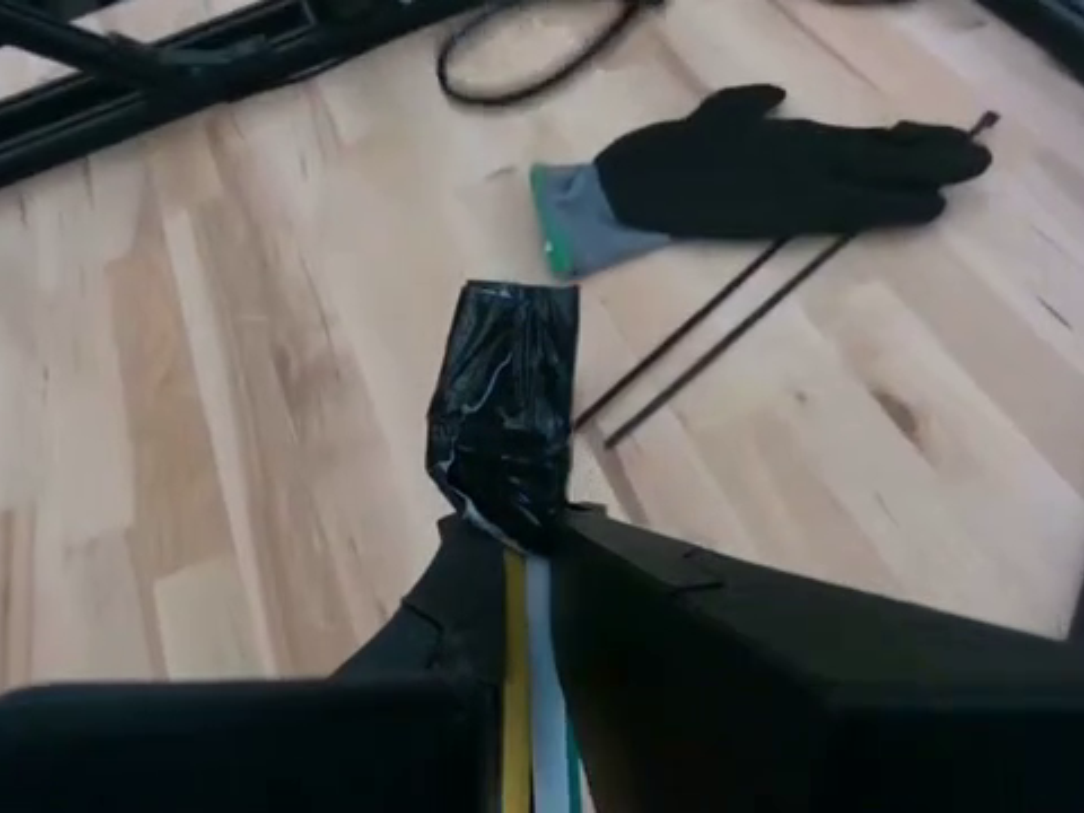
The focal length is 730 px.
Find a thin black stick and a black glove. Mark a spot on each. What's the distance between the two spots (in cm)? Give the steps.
Thin black stick: pixel (759, 260), depth: about 39.4 cm
Black glove: pixel (730, 172), depth: about 40.4 cm
Offset across the image: about 5.2 cm
Depth offset = 40.4 - 39.4 = 1.0 cm
Straight-line distance = sqrt(offset across the image^2 + depth offset^2) = sqrt(5.2^2 + 1.0^2) = 5.3 cm
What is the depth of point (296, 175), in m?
0.485
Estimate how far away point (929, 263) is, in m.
0.376
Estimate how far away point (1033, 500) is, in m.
0.310
